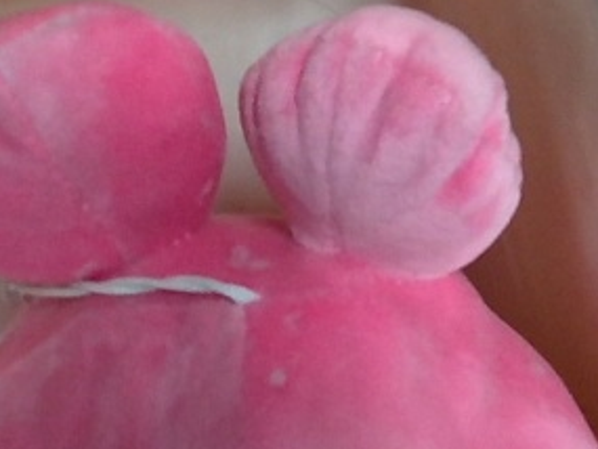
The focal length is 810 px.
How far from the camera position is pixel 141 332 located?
0.17 meters

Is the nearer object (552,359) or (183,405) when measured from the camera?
(183,405)

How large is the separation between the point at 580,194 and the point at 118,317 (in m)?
0.11

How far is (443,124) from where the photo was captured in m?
0.15

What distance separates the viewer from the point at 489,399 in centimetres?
16.3

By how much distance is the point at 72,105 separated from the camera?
158 millimetres

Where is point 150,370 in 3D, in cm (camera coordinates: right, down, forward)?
(-3.0, 2.9, 16.4)

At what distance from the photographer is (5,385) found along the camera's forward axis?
166mm

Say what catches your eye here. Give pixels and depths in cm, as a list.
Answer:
- toy (259,418): 15.4 cm

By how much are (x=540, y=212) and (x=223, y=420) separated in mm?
114

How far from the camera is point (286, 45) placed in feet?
0.54

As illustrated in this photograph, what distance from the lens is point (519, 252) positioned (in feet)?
0.80

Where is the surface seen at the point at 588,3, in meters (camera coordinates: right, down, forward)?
(0.062, -0.047, 0.172)

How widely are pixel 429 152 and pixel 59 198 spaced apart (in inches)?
2.89

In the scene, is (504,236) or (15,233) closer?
(15,233)

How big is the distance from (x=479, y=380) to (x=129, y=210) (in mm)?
79

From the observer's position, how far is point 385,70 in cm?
15.6
